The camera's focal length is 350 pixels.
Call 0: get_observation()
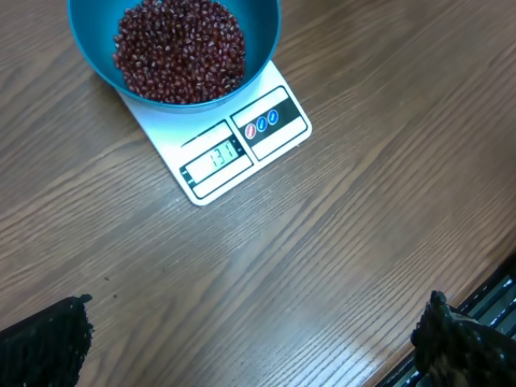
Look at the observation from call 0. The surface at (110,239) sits 34.7 centimeters from the camera.
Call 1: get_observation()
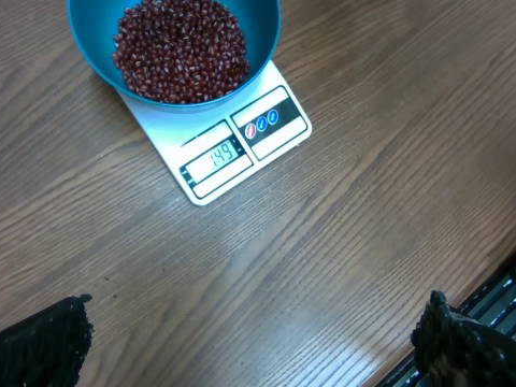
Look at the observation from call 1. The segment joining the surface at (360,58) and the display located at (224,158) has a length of 20.9 centimeters.
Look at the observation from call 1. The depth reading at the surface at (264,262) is 36.8 centimeters.
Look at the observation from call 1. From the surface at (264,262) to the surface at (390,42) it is 30.8 centimeters.
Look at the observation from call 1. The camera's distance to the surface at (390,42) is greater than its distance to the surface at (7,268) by 9.7 centimeters.
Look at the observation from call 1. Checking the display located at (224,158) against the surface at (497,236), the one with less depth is the display located at (224,158).
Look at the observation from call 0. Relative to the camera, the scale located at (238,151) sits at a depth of 36.1 centimeters.
